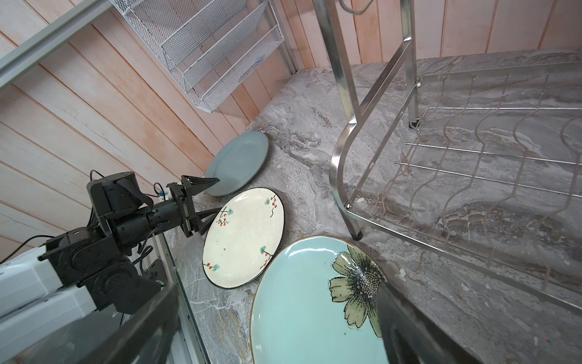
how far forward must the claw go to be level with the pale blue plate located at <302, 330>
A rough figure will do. 10 cm
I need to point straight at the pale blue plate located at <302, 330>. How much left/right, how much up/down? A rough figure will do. right by 3 cm and down by 21 cm
